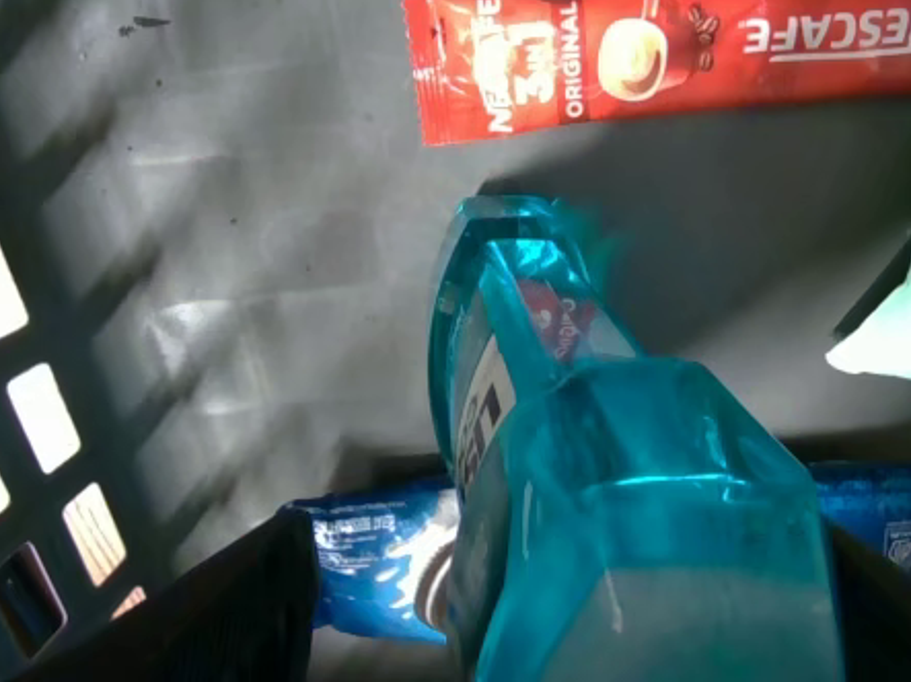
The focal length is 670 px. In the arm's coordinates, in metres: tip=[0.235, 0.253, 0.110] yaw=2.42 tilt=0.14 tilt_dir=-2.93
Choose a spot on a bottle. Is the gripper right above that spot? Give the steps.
Bottle: at (640, 572)
Where the gripper would land: (511, 320)
Gap right in the image ≈ 0.008 m
Gap up in the image ≈ 0.021 m (measured in the arm's xy plane; from this camera angle, the point appears below the landing spot)
Image right, in the arm's axes = (cos(yaw), sin(yaw)) = (cos(2.42), sin(2.42)) = (-0.751, 0.661)
Image up, in the arm's axes = (-sin(yaw), cos(yaw)) = (-0.661, -0.751)
Move = gap right · image right + gap up · image up = 0.008 · (-0.751, 0.661) + 0.021 · (-0.661, -0.751) = (-0.020, -0.010) m
Goal = tip + move = (0.235, 0.253) + (-0.020, -0.010) = (0.215, 0.243) m
Distance to move = √((-0.020)² + (-0.010)²) = 0.022 m
Lined up (within 0.02 m)? 0.022 ≥ 0.02, so no
